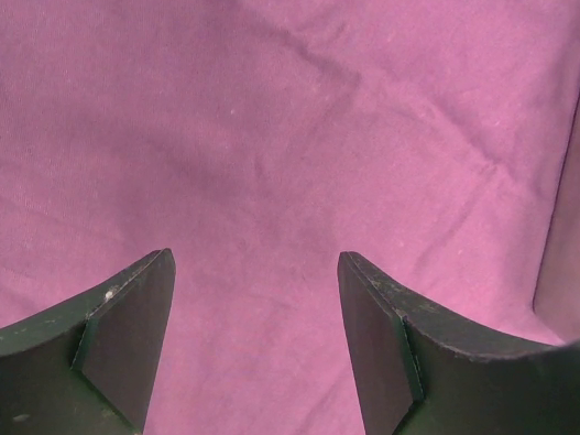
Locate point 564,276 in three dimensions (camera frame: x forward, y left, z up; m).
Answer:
(0.257, -0.160, -0.035)

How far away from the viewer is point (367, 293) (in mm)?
110

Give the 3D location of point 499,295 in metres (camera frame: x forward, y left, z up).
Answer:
(0.275, -0.131, -0.049)

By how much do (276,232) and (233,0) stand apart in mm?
108

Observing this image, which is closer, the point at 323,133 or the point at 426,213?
the point at 323,133

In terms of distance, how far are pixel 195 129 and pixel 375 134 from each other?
8.5 cm

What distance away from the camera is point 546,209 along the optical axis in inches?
9.95

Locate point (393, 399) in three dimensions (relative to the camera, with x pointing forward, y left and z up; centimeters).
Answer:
(8.9, -2.1, -3.7)

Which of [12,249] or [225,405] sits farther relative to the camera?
[225,405]

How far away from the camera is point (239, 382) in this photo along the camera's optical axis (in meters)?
0.26

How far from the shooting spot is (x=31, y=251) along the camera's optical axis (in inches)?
7.64

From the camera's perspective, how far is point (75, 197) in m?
0.19

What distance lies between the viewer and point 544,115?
22.4cm

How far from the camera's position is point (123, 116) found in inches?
7.00

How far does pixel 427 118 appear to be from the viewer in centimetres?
21.0

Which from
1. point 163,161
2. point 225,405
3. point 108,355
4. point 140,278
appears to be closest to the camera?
point 108,355

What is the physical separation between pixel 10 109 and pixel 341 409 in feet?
0.84

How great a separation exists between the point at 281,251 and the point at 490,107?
12.7 centimetres

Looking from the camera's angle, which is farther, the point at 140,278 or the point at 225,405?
the point at 225,405

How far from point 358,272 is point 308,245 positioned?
106 mm

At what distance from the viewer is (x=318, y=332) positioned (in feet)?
0.84

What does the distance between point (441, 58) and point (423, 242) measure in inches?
3.84

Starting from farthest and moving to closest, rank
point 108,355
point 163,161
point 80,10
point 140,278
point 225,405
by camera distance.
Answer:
1. point 225,405
2. point 163,161
3. point 80,10
4. point 140,278
5. point 108,355
